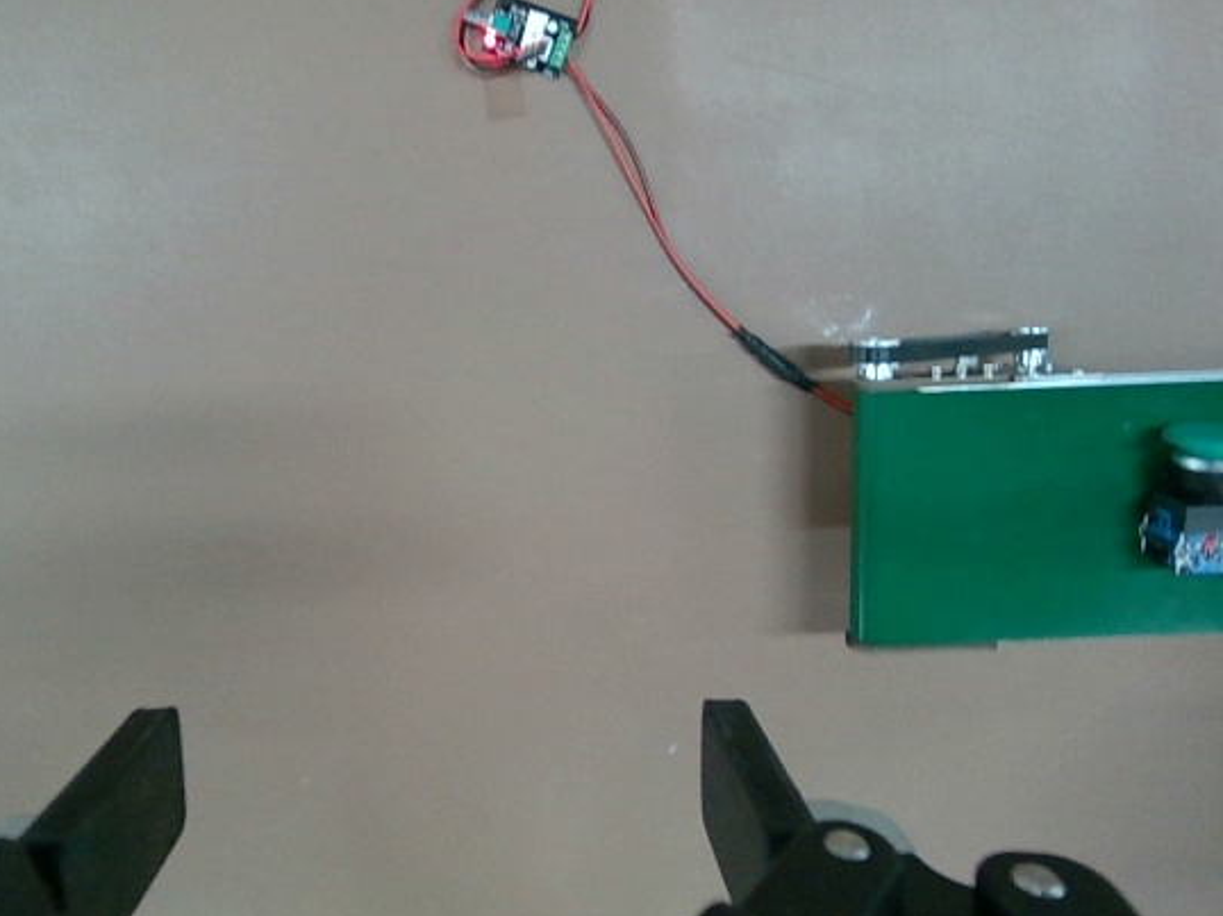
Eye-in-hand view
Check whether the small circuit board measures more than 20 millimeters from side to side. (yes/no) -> yes
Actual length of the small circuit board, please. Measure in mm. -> 50 millimeters
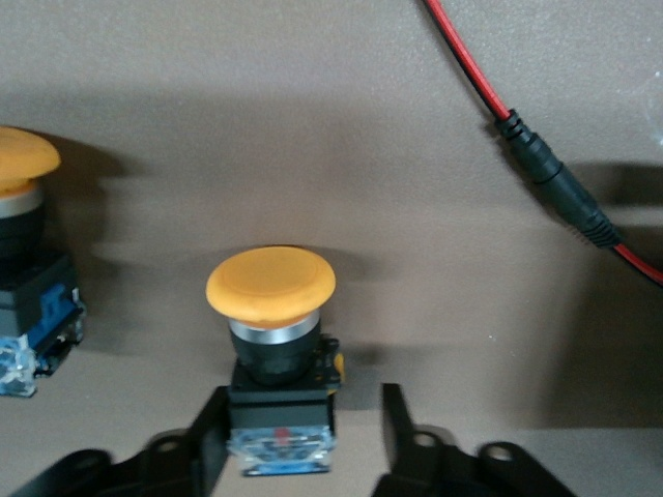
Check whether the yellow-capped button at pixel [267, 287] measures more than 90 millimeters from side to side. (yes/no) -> no
